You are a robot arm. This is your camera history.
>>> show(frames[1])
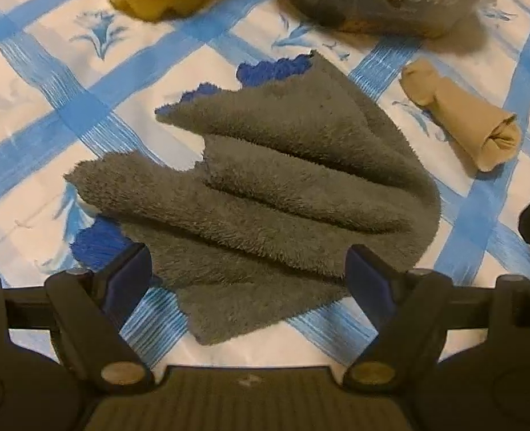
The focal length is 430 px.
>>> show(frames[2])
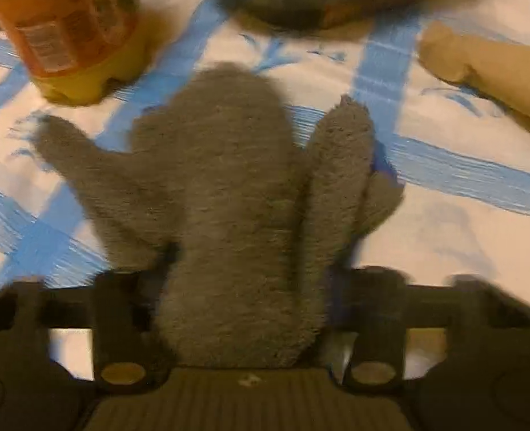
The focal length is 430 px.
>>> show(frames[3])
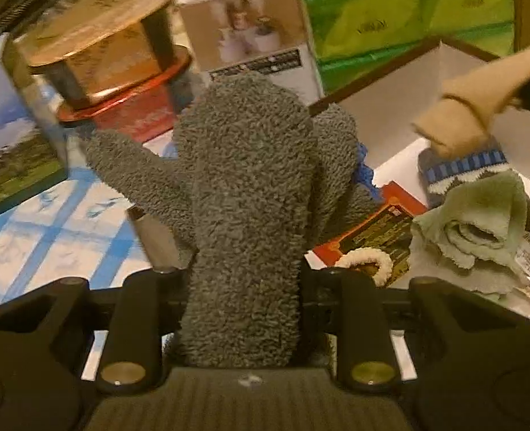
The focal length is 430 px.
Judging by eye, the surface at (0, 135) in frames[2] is 220 mm from the camera.
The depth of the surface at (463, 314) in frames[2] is 75 mm.
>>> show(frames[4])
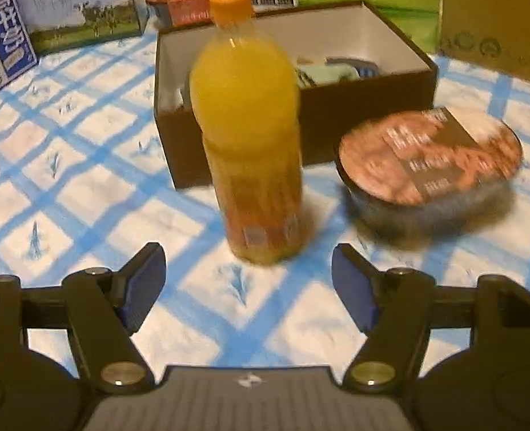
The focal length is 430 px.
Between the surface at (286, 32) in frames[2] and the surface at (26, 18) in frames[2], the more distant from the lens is the surface at (286, 32) in frames[2].
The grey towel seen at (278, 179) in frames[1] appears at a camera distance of 208 mm.
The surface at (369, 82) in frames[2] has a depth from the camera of 214 mm.
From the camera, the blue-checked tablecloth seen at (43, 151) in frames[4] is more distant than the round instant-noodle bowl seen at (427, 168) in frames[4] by 208 mm.
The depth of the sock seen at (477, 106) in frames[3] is 189 mm.
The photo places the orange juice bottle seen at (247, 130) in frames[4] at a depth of 322 mm.
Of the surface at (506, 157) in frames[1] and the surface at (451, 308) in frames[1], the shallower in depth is the surface at (451, 308) in frames[1].
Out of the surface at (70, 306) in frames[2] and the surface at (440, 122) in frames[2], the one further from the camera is the surface at (440, 122) in frames[2].
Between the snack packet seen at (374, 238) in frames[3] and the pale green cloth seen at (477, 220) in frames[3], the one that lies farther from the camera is the snack packet.
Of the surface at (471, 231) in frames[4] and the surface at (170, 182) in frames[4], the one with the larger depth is the surface at (170, 182) in frames[4].
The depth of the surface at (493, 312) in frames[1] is 77 mm.
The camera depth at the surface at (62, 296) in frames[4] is 88 mm.
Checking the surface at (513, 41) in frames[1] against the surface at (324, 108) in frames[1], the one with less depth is the surface at (324, 108) in frames[1].
